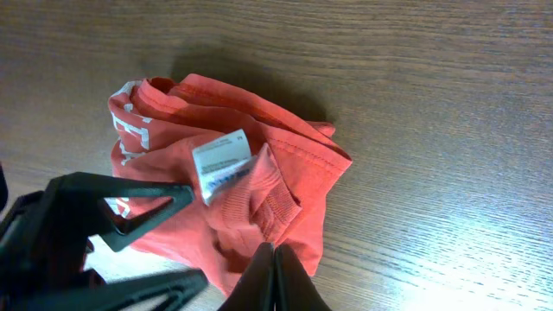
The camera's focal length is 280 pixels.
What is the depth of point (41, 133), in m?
0.344
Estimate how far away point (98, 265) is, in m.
0.373
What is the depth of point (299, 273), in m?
0.070
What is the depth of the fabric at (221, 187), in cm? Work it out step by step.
Physical span ≈ 18.0 cm
Edge pixels: (112, 151), (322, 221)
Span in pixels = sqrt((322 - 112)^2 + (221 - 151)^2) = 221 px
Distance from the camera = focal length * physical span / span in pixels = 280 * 18.0 / 221 = 22.8 cm
